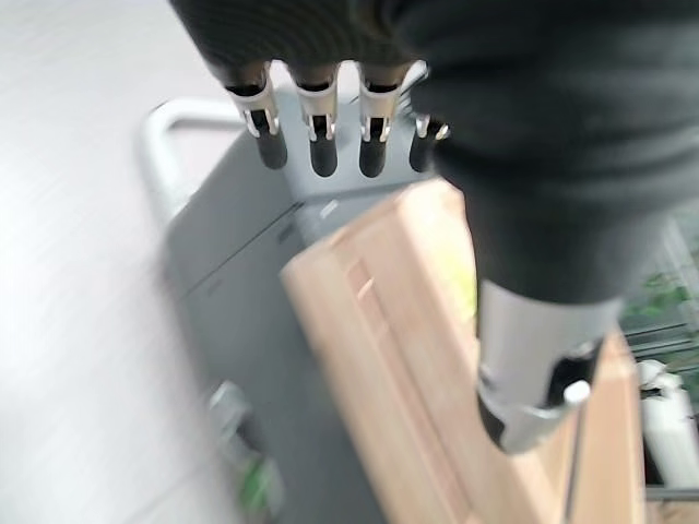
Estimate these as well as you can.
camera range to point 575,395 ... 0.083m.
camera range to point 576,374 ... 0.078m.
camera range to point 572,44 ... 0.043m.
